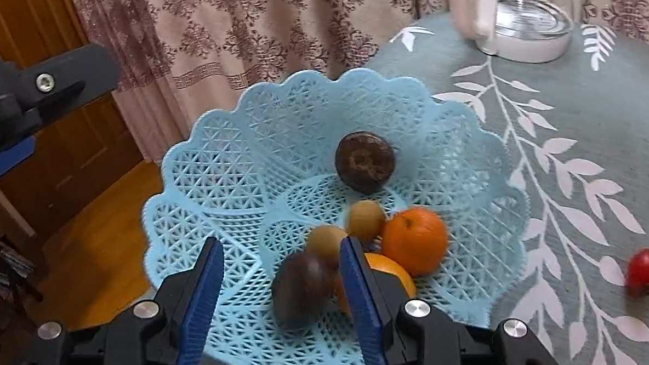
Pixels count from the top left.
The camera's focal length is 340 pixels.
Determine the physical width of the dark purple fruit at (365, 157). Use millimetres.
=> roughly 43 mm
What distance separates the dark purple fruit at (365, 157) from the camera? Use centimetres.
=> Looks like 22.7 cm.
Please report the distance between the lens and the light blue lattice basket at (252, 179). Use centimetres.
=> Somewhere near 25.1 cm.
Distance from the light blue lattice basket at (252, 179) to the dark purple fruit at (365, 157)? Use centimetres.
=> approx 8.4 cm
